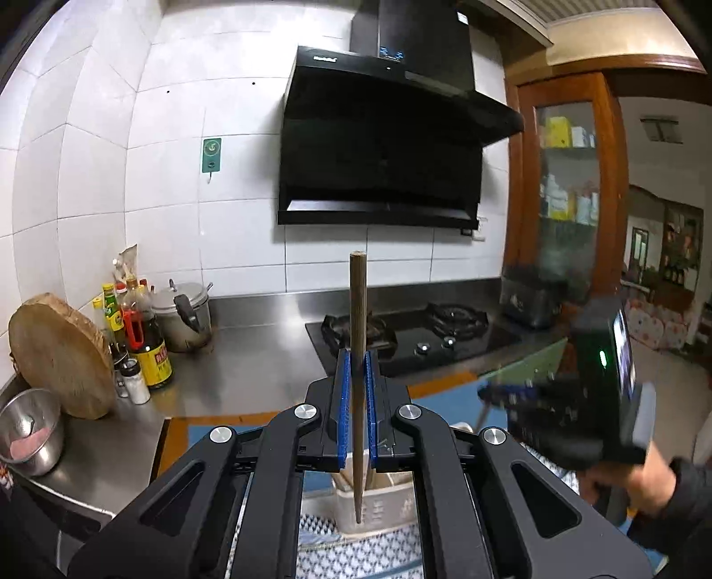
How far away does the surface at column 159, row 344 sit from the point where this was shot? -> 56.9 centimeters
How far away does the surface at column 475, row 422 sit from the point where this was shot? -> 49.6 centimeters
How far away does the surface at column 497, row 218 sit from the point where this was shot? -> 132.4 centimeters
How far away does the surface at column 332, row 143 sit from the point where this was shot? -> 86.7 centimeters
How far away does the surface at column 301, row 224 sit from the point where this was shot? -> 94.5 centimeters
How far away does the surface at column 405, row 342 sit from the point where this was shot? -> 93.0 centimeters
